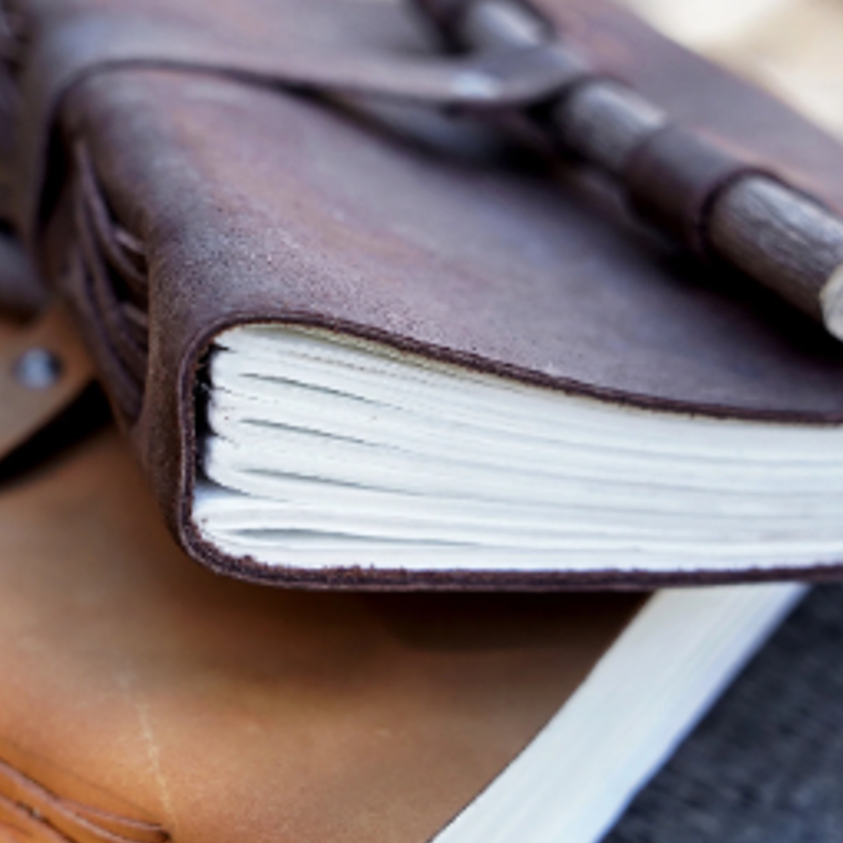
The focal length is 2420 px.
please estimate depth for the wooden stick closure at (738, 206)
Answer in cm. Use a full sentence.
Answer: From the lens, the wooden stick closure at (738, 206) is about 39.3 centimeters away.
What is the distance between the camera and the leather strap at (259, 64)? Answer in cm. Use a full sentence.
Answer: The distance between the lens and the leather strap at (259, 64) is 41.4 centimeters.
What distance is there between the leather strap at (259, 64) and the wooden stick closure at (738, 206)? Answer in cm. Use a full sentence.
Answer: Taking depth into account, the leather strap at (259, 64) and the wooden stick closure at (738, 206) are 8.5 centimeters apart.
